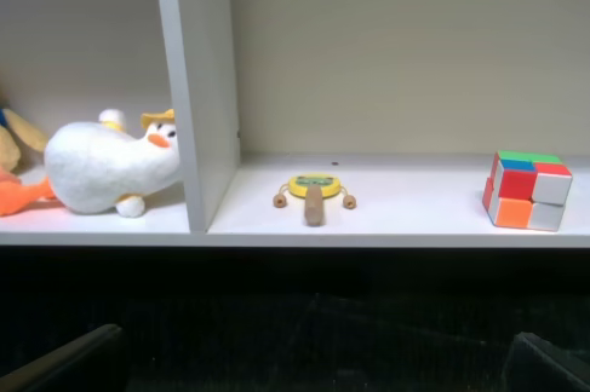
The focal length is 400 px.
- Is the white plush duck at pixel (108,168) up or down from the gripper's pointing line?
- down
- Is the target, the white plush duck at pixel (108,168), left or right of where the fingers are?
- left
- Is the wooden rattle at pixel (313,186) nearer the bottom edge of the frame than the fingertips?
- no
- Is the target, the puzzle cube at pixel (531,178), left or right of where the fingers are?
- right
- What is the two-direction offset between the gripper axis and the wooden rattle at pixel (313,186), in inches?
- left 0.4 inches, down 3.1 inches
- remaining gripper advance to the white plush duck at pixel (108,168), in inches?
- 8.4 inches
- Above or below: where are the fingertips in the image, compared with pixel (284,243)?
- below
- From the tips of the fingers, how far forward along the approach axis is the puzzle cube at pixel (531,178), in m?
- 0.207 meters
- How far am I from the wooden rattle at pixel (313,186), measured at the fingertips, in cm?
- 27.8 centimeters
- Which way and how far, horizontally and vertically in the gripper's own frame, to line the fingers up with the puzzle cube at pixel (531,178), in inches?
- right 6.2 inches, down 1.7 inches
